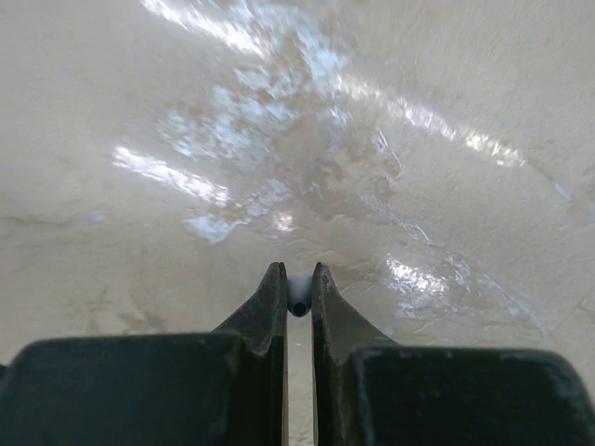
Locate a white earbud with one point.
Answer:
[299, 293]

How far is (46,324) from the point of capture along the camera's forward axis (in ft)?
0.728

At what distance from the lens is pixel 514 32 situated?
160 mm

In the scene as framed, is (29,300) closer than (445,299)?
No

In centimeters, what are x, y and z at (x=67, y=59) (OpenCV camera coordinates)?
(-11.9, -8.5, 18.1)

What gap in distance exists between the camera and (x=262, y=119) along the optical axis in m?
0.179

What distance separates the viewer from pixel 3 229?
0.682 ft

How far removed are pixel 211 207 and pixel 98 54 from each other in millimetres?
93

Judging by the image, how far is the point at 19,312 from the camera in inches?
8.72

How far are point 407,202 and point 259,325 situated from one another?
12.2 cm

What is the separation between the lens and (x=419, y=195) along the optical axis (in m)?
0.182

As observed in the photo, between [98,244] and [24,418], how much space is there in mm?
199

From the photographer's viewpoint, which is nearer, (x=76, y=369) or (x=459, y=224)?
(x=76, y=369)

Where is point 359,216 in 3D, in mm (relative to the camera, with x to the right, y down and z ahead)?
(28, -6, 187)

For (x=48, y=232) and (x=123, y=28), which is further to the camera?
(x=48, y=232)

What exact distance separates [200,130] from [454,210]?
133 mm

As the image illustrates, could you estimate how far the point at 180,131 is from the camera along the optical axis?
185 millimetres

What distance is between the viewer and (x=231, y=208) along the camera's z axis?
0.192 meters
